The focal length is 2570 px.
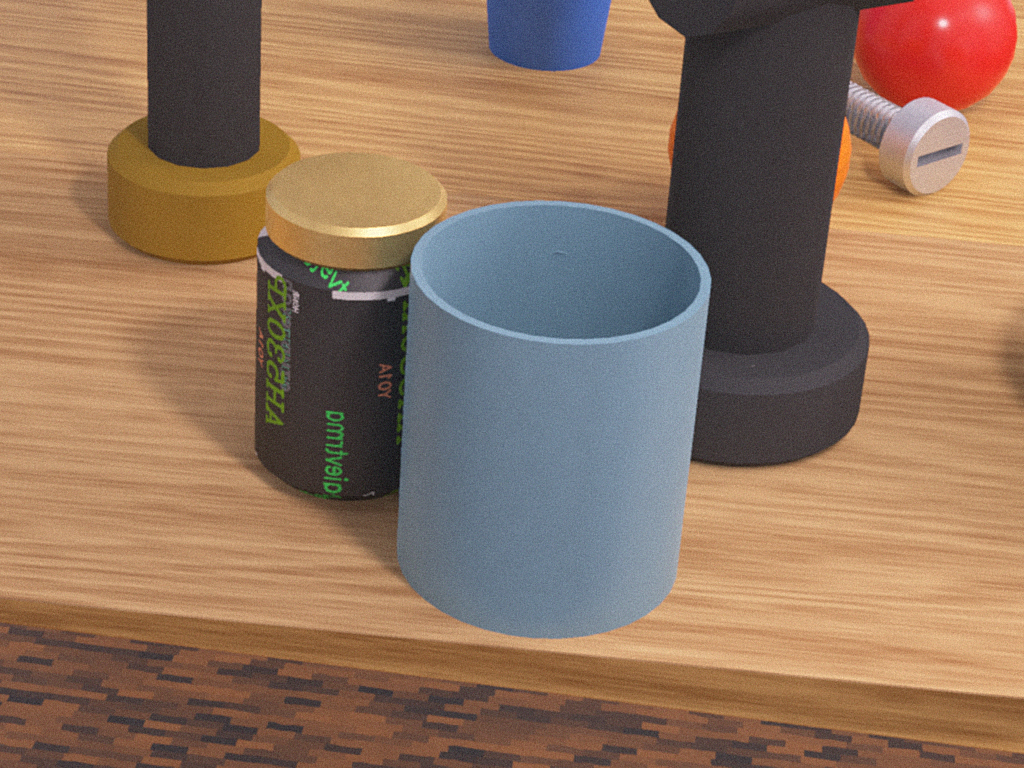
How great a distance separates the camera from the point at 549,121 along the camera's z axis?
110.0 cm

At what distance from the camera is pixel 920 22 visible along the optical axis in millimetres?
1091

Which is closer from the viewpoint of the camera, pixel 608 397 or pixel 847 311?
pixel 608 397

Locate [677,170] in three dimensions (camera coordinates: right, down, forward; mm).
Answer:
(55, -71, 853)

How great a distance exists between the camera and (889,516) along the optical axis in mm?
851

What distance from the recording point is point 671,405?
0.756m

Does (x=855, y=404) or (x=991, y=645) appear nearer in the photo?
(x=991, y=645)

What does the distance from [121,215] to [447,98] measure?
0.646 ft

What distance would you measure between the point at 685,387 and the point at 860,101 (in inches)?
13.79

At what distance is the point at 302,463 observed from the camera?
32.56 inches

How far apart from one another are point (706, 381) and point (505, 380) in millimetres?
135

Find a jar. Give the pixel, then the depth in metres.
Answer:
(337, 320), 0.797 metres

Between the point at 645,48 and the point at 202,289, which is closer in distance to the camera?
the point at 202,289

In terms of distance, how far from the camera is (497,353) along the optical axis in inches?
28.88

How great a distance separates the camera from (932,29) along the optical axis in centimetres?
109.0

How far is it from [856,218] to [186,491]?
334 millimetres

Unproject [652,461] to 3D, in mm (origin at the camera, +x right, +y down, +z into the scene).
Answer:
(42, 23, 761)

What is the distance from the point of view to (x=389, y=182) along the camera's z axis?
813mm
